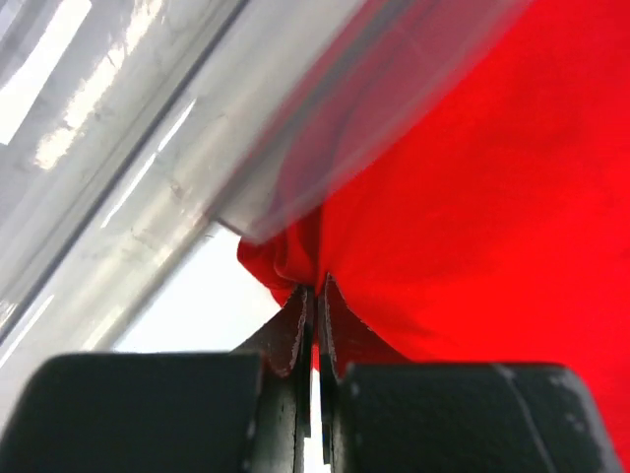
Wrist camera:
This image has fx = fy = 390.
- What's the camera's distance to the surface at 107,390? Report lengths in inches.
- about 1.3in
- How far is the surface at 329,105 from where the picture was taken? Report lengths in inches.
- about 5.8in
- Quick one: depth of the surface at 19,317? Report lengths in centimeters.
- about 15.9cm
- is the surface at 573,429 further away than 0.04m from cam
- no
